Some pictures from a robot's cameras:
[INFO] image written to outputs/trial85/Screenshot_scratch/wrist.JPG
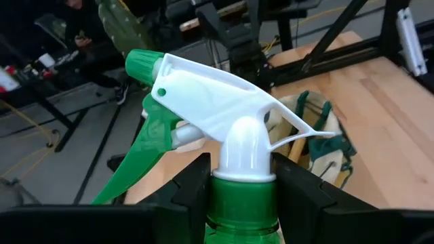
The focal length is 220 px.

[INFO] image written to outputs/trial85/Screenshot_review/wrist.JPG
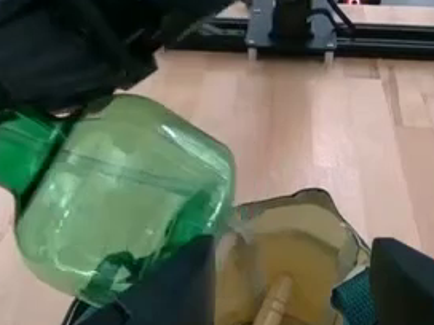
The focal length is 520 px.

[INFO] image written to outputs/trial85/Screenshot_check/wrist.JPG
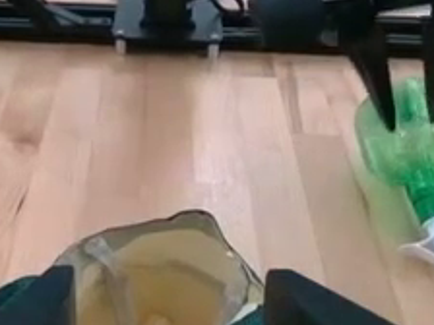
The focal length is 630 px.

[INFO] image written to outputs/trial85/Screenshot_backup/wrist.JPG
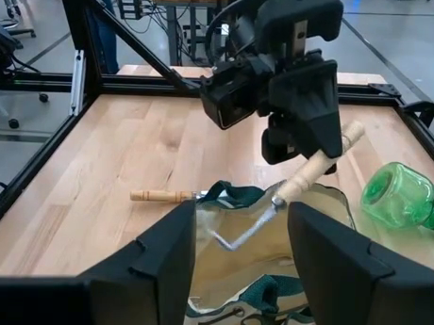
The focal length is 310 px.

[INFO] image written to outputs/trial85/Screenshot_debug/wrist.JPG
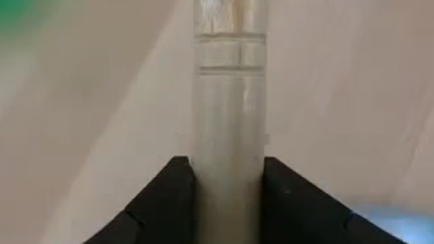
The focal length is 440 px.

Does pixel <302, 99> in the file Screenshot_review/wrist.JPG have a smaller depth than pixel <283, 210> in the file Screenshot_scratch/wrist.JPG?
No
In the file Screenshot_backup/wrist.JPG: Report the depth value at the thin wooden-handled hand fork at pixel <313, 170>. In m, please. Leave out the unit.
0.243
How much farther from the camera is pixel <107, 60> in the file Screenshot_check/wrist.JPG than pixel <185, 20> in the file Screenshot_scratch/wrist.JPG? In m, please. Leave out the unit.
0.356
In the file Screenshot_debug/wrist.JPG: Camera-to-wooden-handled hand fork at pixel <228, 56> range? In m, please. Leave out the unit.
0.094
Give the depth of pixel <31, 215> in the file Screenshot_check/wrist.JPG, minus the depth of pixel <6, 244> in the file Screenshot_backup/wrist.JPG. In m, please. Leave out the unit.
0.081
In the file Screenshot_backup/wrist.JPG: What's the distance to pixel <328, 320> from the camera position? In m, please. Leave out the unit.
0.077
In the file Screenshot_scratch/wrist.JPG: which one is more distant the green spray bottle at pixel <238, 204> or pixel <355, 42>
pixel <355, 42>
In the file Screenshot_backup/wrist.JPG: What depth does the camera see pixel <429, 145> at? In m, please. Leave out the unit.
0.580
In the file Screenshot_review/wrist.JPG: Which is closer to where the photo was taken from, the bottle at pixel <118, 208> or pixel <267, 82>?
bottle at pixel <118, 208>
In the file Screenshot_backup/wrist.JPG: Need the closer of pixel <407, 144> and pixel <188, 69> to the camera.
pixel <407, 144>
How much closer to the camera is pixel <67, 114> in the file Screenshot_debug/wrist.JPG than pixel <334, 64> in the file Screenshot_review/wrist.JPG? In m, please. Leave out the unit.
0.477
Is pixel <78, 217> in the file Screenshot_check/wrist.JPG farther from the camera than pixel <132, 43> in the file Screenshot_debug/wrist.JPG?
Yes
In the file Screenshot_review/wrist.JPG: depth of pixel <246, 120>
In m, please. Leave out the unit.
0.604
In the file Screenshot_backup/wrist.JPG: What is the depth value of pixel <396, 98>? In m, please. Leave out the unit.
0.706
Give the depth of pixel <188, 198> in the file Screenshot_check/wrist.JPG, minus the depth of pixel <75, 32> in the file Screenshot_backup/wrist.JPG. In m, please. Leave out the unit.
-0.133
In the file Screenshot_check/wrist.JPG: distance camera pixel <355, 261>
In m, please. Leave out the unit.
0.491
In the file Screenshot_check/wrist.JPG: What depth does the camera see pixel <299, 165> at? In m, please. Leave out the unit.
0.580
